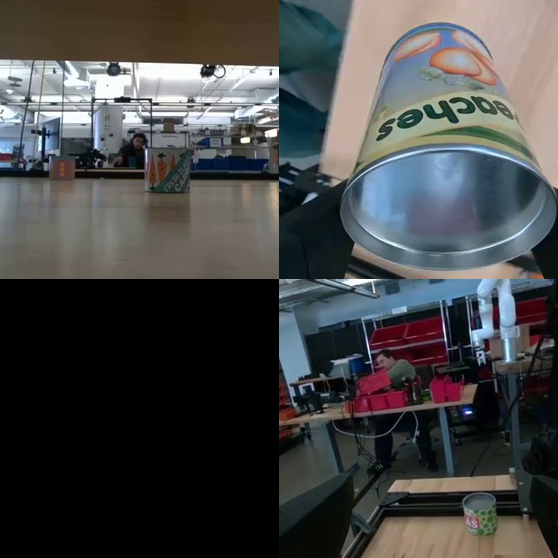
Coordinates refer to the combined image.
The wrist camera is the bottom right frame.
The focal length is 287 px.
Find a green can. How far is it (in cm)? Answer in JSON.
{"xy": [479, 514], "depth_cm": 53.0}
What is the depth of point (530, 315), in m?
3.76
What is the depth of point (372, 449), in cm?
339.7
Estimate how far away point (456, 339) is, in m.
3.71
